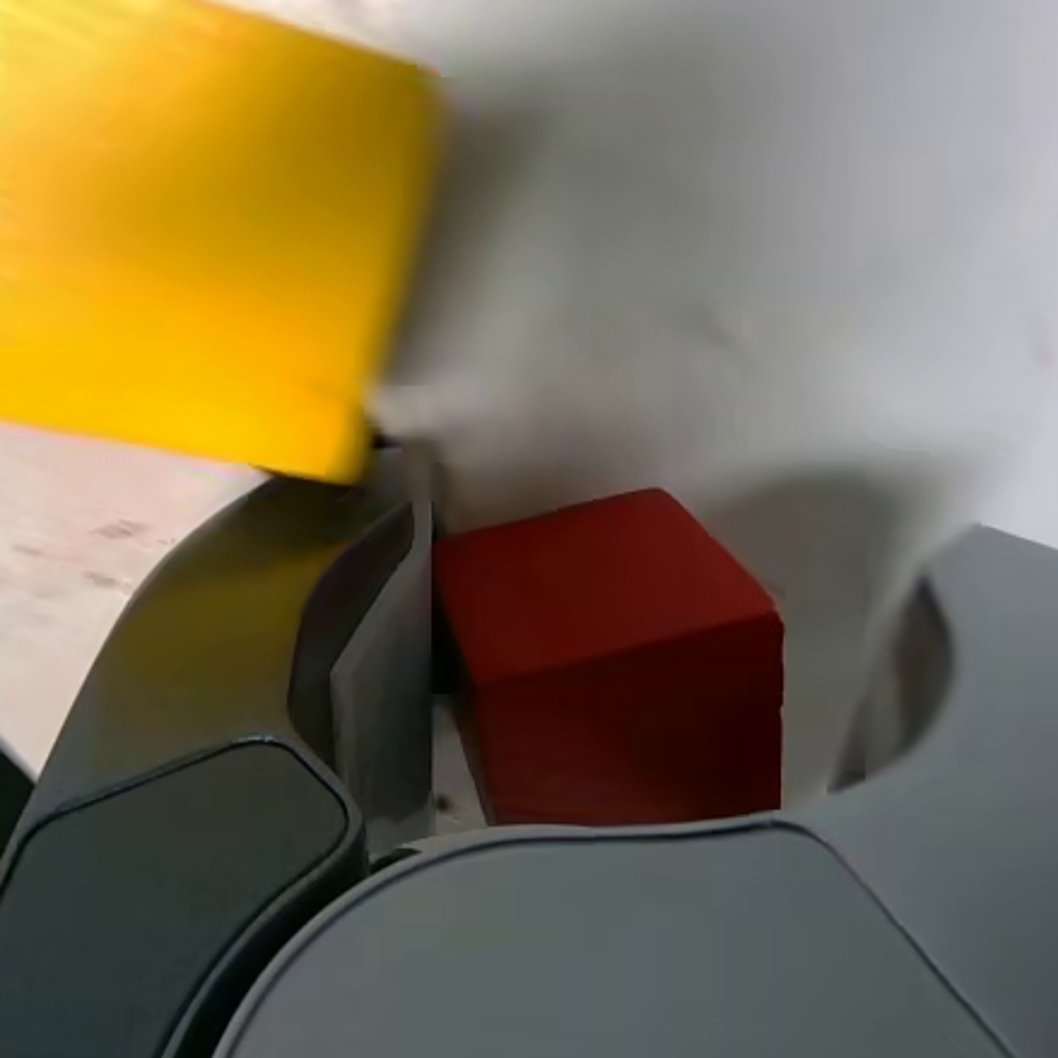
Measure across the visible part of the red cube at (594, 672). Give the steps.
True size ≈ 3.8 cm
Edge pixels: (471, 697), (781, 635)
Size in pixels = √((781 − 471)² + (697 − 635)²) = 316 px
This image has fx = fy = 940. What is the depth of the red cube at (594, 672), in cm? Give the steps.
Depth = focal length × true size / size in pixels = 940 × 3.8 / 316 = 11.3 cm
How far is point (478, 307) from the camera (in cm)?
12.9
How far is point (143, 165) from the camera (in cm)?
9.0
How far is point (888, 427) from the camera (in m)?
0.15
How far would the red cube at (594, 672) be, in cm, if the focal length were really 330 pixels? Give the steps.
Depth = focal length × true size / size in pixels = 330 × 3.8 / 316 = 4.0 cm
